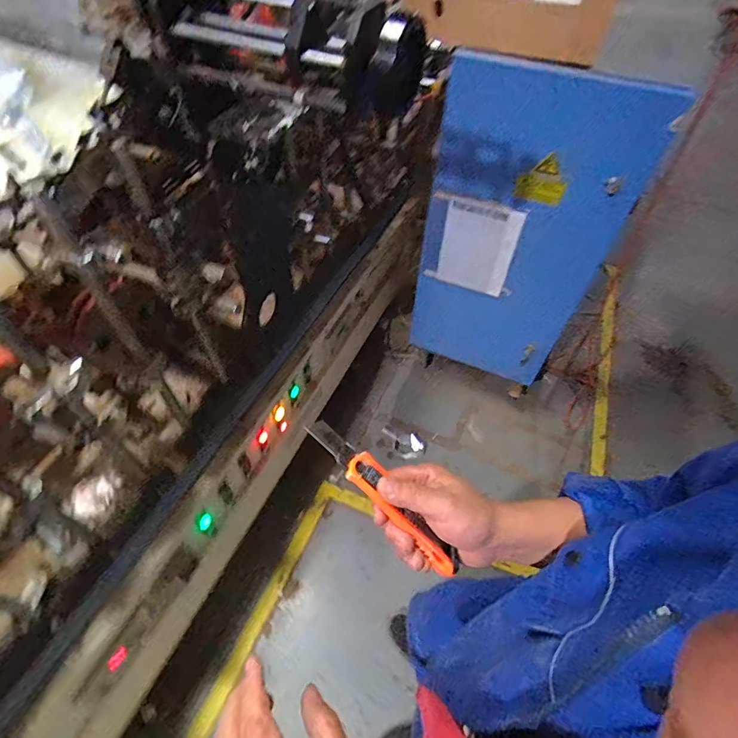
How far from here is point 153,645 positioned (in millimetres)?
1192

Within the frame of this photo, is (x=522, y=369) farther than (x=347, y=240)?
Yes

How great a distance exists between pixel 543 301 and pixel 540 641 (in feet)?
4.050

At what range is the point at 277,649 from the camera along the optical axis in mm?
1285

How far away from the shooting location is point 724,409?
1.690 meters

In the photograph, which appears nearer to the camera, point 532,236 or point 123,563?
point 123,563

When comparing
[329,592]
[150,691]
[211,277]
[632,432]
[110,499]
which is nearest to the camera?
[211,277]

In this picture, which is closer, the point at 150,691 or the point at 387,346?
the point at 150,691

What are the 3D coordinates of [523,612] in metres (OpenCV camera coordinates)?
(0.126, 0.197, 0.351)

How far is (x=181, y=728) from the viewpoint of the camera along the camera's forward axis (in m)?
1.169

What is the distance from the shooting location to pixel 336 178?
3.897ft

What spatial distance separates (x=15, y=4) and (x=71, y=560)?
0.885 m

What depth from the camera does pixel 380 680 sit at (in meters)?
1.271

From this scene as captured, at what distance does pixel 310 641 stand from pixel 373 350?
1.067m

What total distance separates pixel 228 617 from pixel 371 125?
1524 mm

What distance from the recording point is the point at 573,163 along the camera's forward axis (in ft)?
3.617

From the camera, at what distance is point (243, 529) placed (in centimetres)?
139.5

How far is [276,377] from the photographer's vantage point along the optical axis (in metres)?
1.203

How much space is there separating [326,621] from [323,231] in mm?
1181

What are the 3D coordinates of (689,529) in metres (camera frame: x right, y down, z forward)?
(0.214, 0.107, 0.289)

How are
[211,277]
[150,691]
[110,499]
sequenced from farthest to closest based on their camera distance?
[150,691] > [110,499] > [211,277]

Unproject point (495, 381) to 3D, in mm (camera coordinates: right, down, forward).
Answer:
(507, 49, 1737)

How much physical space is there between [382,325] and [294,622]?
3.915 feet
